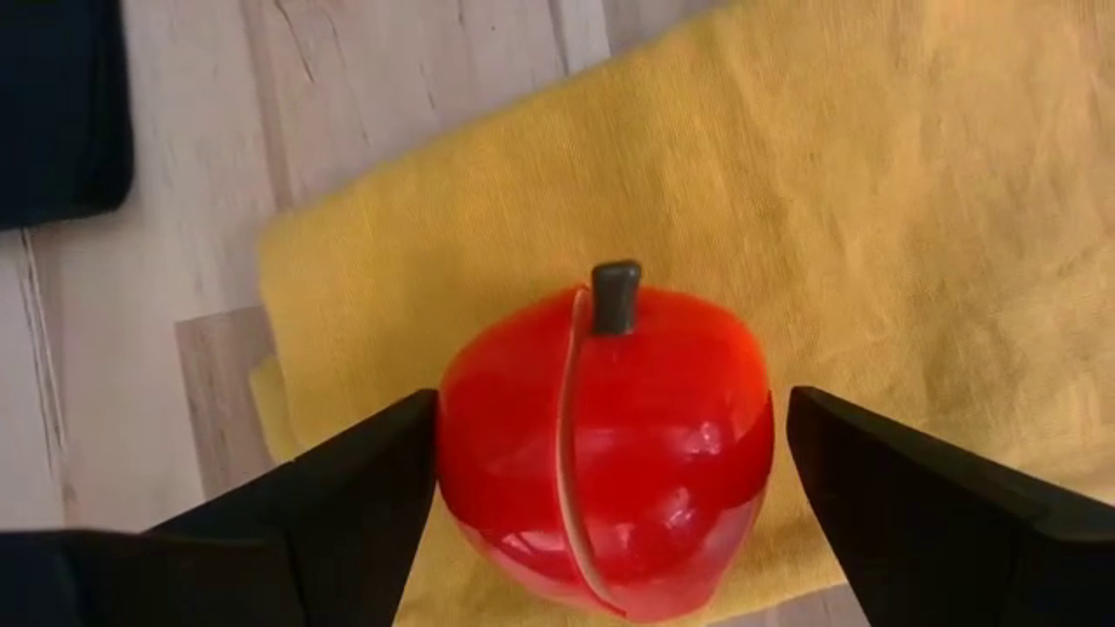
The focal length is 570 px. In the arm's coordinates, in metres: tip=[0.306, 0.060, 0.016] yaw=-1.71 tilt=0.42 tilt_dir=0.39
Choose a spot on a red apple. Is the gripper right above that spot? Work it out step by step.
Red apple: pixel (603, 443)
Going straight down, the gripper lands at: (623, 410)
Offset right in the picture ≈ 0.000 m
Offset up in the picture ≈ 0.000 m
Picture right, in the arm's axes = (cos(yaw), sin(yaw)) = (cos(-1.71), sin(-1.71)) = (-0.139, -0.990)
Picture up, in the arm's axes = (-sin(yaw), cos(yaw)) = (0.990, -0.139)
Move = offset right × picture right + offset up × picture up = 0.000 × (-0.139, -0.990) + 0.000 × (0.990, -0.139) = (0.000, 0.000) m
Goal = tip + move = (0.306, 0.060) + (0.000, 0.000) = (0.306, 0.060) m
Length of the move = √(0.000² + 0.000²) = 0.000 m
Lined up (within 0.02 m)? 0.000 < 0.02, so yes
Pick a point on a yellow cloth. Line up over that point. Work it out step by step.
Yellow cloth: pixel (837, 192)
Going straight down, the gripper lands at: (623, 410)
Offset right in the picture ≈ 0.040 m
Offset up in the picture ≈ 0.043 m
Picture right, in the arm's axes = (cos(yaw), sin(yaw)) = (cos(-1.71), sin(-1.71)) = (-0.139, -0.990)
Picture up, in the arm's axes = (-sin(yaw), cos(yaw)) = (0.990, -0.139)
Move = offset right × picture right + offset up × picture up = 0.040 × (-0.139, -0.990) + 0.043 × (0.990, -0.139) = (0.037, -0.046) m
Goal = tip + move = (0.306, 0.060) + (0.037, -0.046) = (0.343, 0.014) m
Length of the move = √(0.037² + (-0.046)²) = 0.059 m
Lined up to begin with (within 0.02 m)? 0.059 ≥ 0.02, so no
